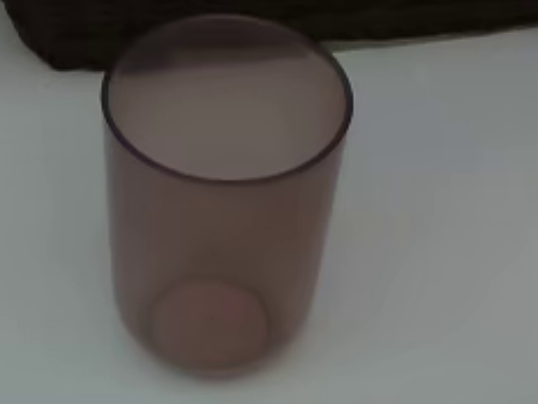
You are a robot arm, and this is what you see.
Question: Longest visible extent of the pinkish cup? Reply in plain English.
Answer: Based on the photo, the length of the pinkish cup is estimated at 106 millimetres.

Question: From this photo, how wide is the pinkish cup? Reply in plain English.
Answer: The pinkish cup is roughly 61 millimetres across.

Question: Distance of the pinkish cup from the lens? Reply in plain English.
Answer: The depth of the pinkish cup is 353 millimetres.

